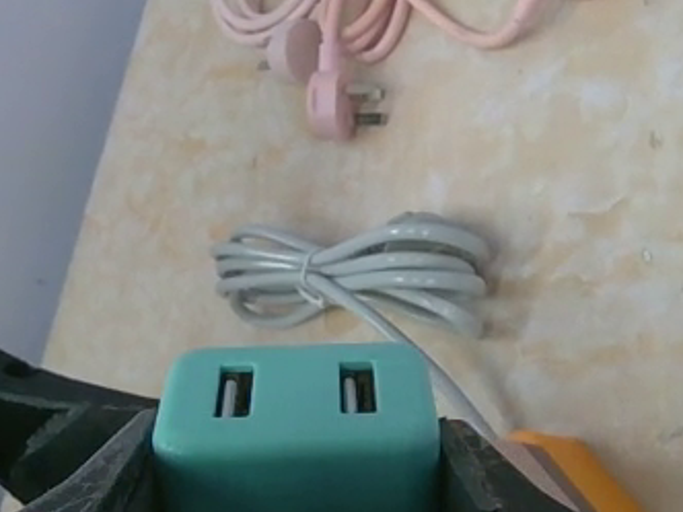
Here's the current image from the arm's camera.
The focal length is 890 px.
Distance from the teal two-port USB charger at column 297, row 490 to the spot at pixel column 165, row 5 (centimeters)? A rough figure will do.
Approximately 62 centimetres.
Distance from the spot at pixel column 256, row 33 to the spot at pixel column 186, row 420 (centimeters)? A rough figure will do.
Approximately 45 centimetres.
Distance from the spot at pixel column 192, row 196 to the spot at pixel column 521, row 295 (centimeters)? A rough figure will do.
Approximately 28 centimetres.
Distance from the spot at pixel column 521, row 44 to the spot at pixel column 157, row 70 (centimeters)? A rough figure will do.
Approximately 34 centimetres.
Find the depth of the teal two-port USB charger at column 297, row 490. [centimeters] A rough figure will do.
Approximately 12 centimetres.
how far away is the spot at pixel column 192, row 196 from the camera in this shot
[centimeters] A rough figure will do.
Approximately 59 centimetres.
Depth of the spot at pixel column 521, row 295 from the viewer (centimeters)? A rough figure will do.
Approximately 38 centimetres.
